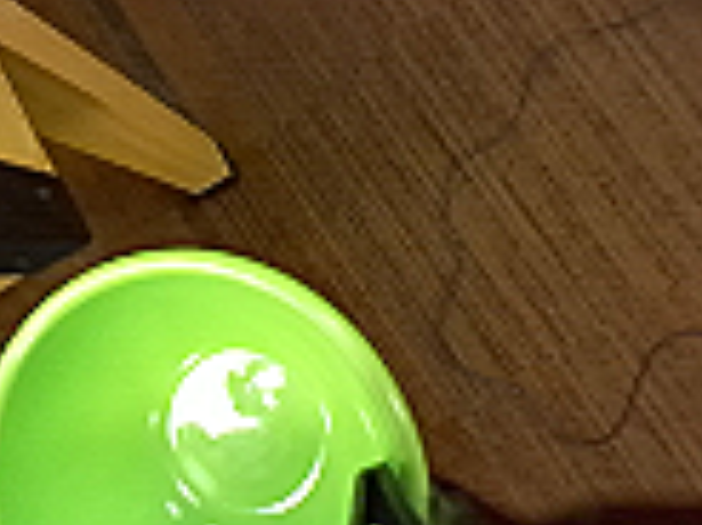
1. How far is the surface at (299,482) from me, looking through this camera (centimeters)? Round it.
approximately 19 cm
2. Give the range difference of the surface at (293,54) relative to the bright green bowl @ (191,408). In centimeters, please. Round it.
approximately 73 cm
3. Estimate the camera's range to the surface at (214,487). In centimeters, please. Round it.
approximately 20 cm
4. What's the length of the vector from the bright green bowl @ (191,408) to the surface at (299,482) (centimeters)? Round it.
approximately 5 cm
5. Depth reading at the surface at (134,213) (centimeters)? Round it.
approximately 100 cm
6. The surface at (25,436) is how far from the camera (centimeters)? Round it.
approximately 18 cm
